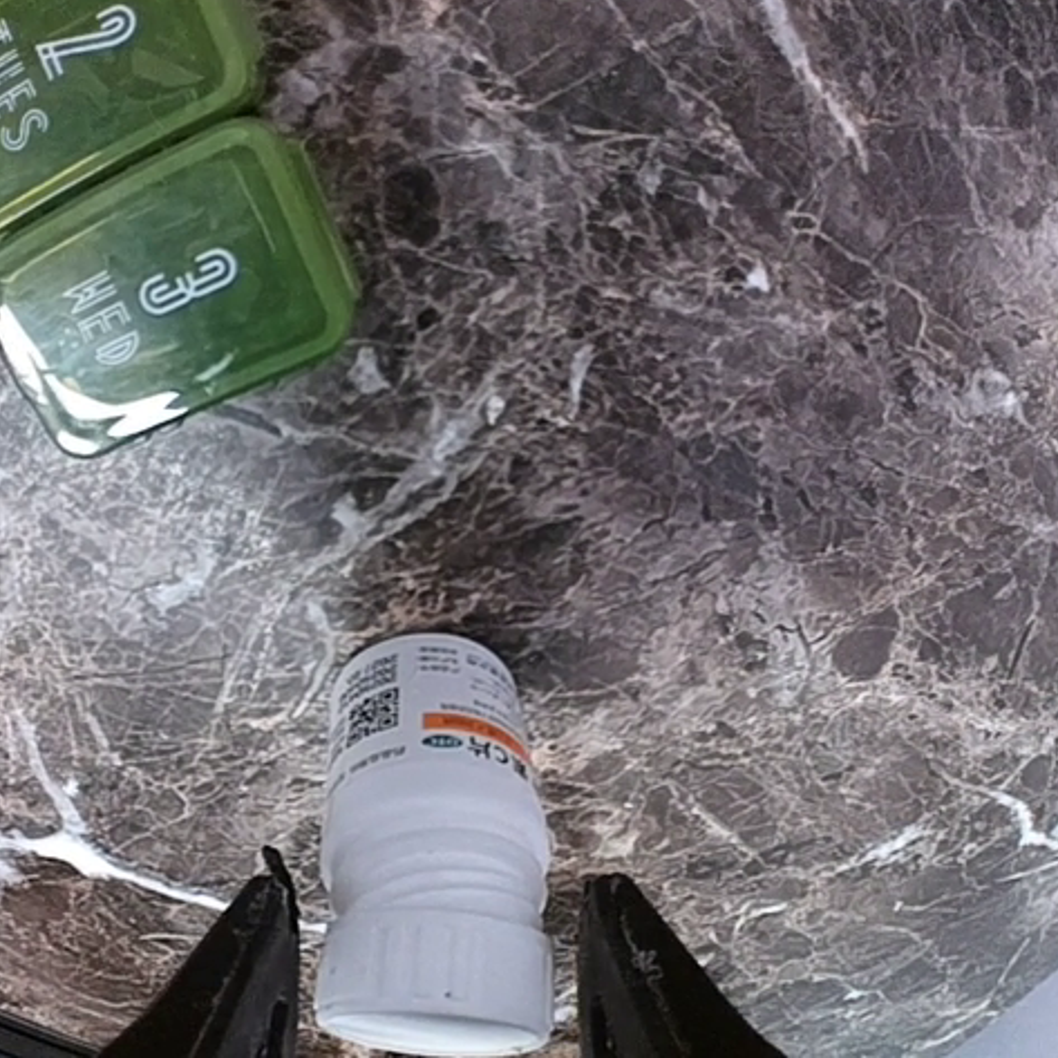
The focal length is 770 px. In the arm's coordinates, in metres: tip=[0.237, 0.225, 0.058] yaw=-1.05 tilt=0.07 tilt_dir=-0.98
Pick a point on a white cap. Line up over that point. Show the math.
White cap: pixel (414, 980)
Spot straight below the gripper: (437, 911)
Gap right in the image ≈ -0.004 m
Gap up in the image ≈ 0.008 m, after correcting for the viewing angle (in raw pixels, the point is below the landing spot)
Image right, in the arm's axes = (cos(yaw), sin(yaw)) = (cos(-1.05), sin(-1.05)) = (0.498, -0.867)
Image up, in the arm's axes = (-sin(yaw), cos(yaw)) = (0.867, 0.498)
Move = gap right · image right + gap up · image up = -0.004 · (0.498, -0.867) + 0.008 · (0.867, 0.498) = (0.005, 0.007) m
New position = tip + move = (0.237, 0.225) + (0.005, 0.007) = (0.242, 0.232) m
Length of the move = √(0.005² + 0.007²) = 0.009 m
Lined up before the move (within 0.02 m)? 0.009 < 0.02, so yes
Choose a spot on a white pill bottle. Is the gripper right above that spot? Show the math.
White pill bottle: pixel (435, 835)
Spot straight below the gripper: (437, 911)
Gap right in the image ≈ 0.000 m
Gap up in the image ≈ 0.010 m
Image right, in the arm's axes = (cos(yaw), sin(yaw)) = (cos(-1.05), sin(-1.05)) = (0.498, -0.867)
Image up, in the arm's axes = (-sin(yaw), cos(yaw)) = (0.867, 0.498)
Move = gap right · image right + gap up · image up = 0.000 · (0.498, -0.867) + 0.010 · (0.867, 0.498) = (0.009, 0.005) m
New position = tip + move = (0.237, 0.225) + (0.009, 0.005) = (0.246, 0.230) m
Length of the move = √(0.009² + 0.005²) = 0.010 m
Lined up (within 0.02 m)? 0.010 < 0.02, so yes
